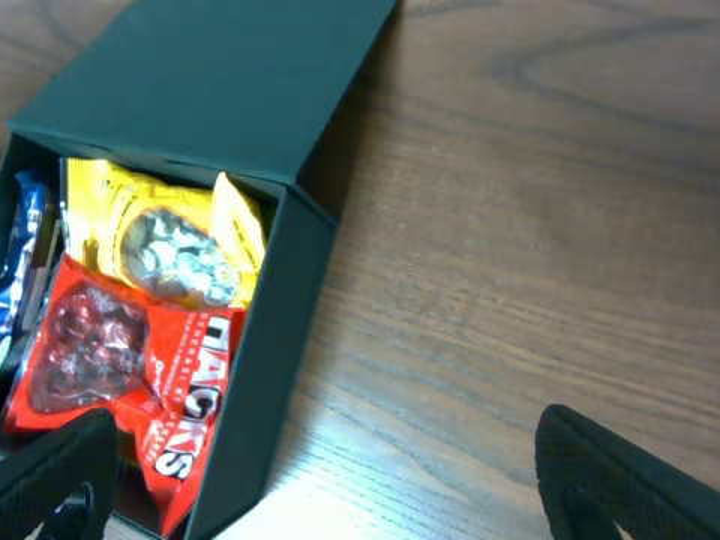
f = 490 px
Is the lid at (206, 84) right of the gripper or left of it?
Left
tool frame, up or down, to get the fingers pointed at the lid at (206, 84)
Up
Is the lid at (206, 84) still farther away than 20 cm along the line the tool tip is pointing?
Yes
